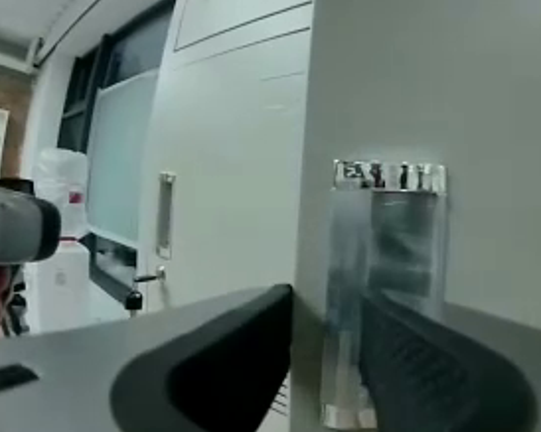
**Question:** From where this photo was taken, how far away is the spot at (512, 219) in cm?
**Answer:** about 10.0 cm

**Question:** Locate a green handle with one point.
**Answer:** not in this picture

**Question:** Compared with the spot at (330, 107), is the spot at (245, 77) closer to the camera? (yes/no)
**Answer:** no

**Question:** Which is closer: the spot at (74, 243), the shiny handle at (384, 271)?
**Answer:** the shiny handle at (384, 271)

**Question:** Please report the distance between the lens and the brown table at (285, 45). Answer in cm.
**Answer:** can't see any brown table

